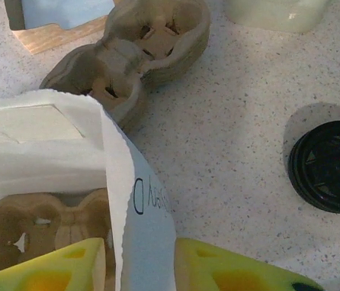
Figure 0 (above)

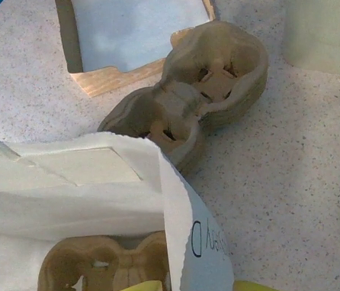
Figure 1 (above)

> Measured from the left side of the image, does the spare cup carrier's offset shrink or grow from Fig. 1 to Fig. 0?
shrink
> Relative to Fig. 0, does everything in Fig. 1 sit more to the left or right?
right
